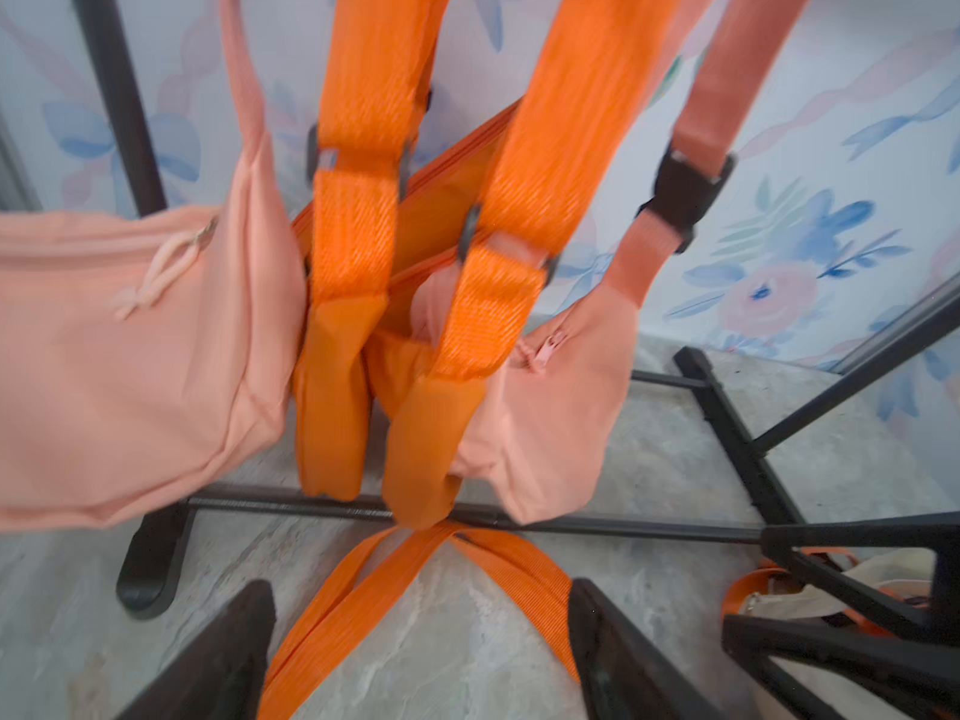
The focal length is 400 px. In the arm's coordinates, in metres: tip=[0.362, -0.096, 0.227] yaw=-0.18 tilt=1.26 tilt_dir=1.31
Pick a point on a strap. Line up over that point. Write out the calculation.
Strap: at (344, 613)
Going straight down, the gripper lands at: (337, 716)
Error right in the image ≈ -0.004 m
Error up in the image ≈ 0.049 m
Image right, in the arm's axes = (cos(yaw), sin(yaw)) = (cos(-0.18), sin(-0.18)) = (0.984, -0.179)
Image up, in the arm's axes = (-sin(yaw), cos(yaw)) = (0.179, 0.984)
Move = error right × image right + error up × image up = -0.004 × (0.984, -0.179) + 0.049 × (0.179, 0.984) = (0.005, 0.049) m
New position = tip + move = (0.362, -0.096) + (0.005, 0.049) = (0.367, -0.047) m
Length of the move = √(0.005² + 0.049²) = 0.049 m
Lined up before moving (within 0.02 m)? 0.049 ≥ 0.02, so no
